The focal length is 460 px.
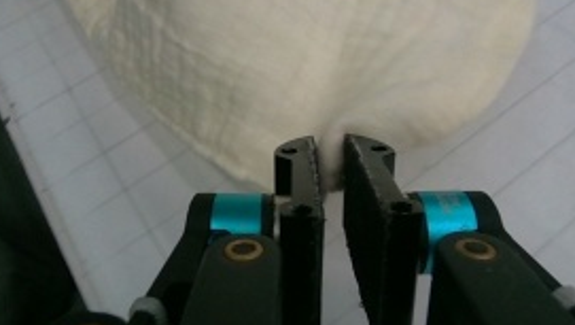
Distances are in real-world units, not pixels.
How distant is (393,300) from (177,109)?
0.107 meters

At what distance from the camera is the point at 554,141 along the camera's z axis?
15.2cm

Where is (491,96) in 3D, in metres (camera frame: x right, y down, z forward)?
(0.071, -0.023, 0.160)

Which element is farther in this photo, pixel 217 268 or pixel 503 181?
pixel 503 181

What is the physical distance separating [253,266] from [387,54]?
117 millimetres

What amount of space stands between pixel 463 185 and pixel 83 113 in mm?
143

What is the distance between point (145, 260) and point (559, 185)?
0.433ft

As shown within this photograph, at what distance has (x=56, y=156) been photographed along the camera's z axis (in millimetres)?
171

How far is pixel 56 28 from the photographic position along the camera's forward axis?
0.684 ft

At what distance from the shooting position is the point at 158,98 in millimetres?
165

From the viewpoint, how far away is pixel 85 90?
18.7cm

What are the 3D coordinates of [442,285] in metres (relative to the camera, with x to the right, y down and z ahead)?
(0.022, 0.018, 0.066)

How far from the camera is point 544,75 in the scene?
16.6 cm

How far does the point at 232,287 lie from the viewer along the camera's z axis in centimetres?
6.0

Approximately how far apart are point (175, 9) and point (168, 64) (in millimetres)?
18

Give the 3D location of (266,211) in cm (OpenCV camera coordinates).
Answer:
(-0.4, 0.9, 8.3)

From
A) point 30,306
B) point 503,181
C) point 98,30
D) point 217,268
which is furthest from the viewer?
point 30,306

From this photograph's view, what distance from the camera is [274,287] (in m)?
0.060

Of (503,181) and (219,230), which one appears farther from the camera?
(503,181)

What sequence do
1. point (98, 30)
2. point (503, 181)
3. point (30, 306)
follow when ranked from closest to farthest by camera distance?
point (503, 181) → point (98, 30) → point (30, 306)

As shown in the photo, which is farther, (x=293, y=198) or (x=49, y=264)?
(x=49, y=264)

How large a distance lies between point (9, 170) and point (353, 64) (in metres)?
0.233

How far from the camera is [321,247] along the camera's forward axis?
0.254ft
